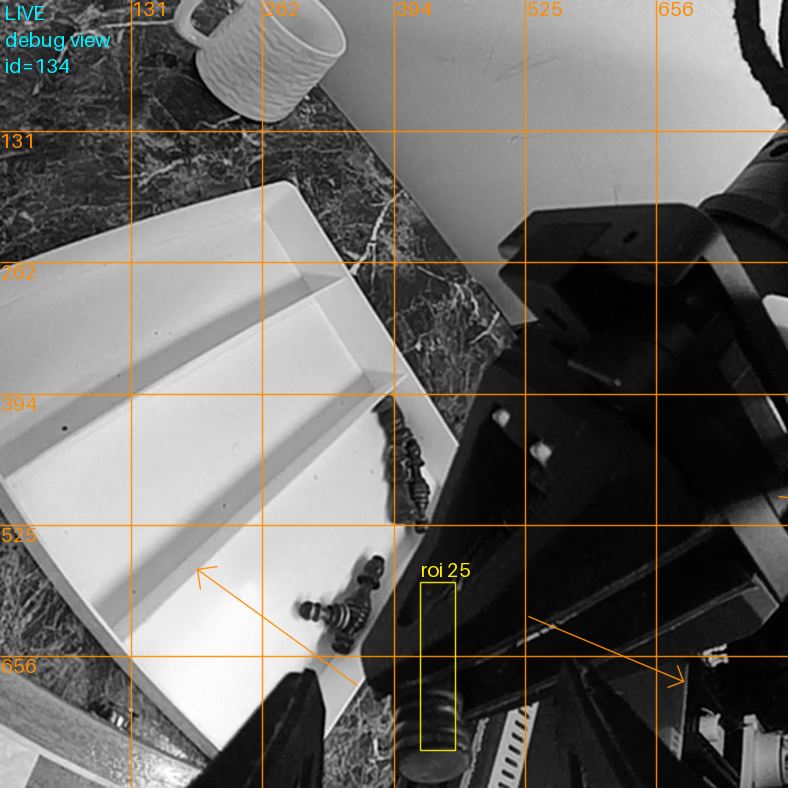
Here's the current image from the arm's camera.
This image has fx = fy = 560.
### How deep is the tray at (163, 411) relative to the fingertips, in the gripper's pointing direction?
18.5 centimetres

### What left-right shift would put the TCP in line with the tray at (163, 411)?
Left: 14.3 centimetres

